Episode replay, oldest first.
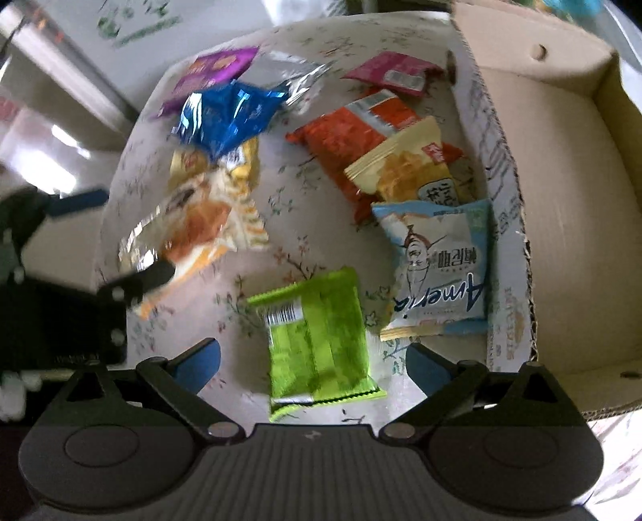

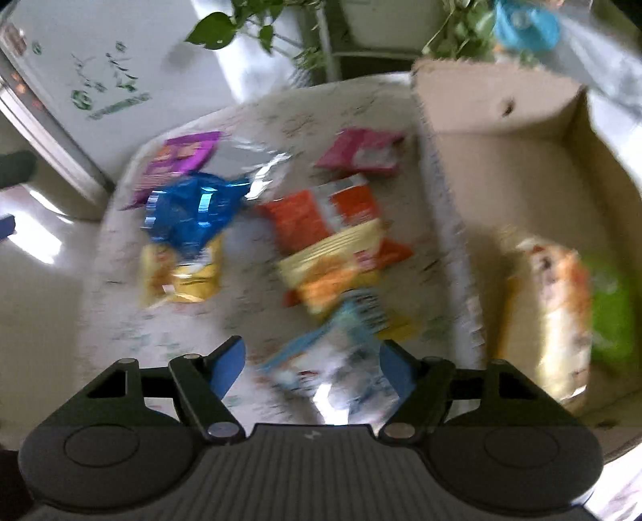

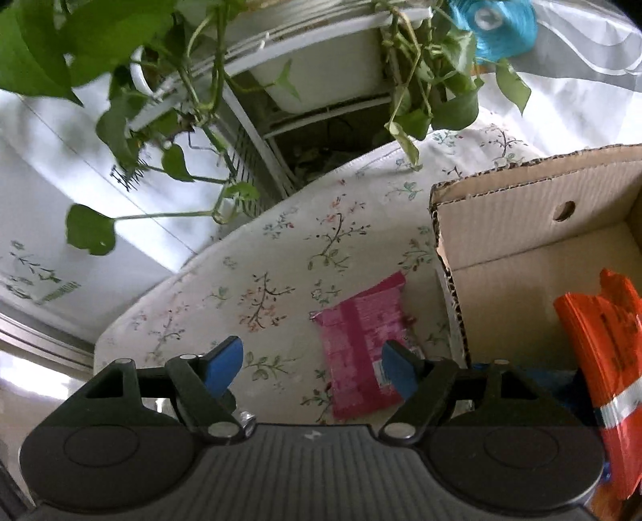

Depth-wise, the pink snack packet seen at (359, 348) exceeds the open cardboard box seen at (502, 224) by 42 millimeters.
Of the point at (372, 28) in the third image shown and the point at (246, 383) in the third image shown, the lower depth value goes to the point at (372, 28) in the third image shown.
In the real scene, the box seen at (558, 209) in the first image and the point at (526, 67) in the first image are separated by 155 millimeters, point to point.
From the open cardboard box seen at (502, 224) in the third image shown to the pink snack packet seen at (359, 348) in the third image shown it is 115 millimeters.
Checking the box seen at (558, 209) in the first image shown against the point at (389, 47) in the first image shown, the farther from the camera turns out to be the point at (389, 47) in the first image shown.
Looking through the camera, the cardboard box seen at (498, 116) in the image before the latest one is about 214 millimeters away.
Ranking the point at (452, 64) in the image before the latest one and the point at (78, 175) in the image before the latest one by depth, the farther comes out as the point at (78, 175) in the image before the latest one.
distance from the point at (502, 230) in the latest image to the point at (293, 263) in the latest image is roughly 169 millimeters
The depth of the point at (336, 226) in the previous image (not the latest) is 200 millimeters.
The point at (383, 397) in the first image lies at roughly 168 millimeters from the camera.
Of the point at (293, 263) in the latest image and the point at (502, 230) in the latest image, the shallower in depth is the point at (502, 230) in the latest image.
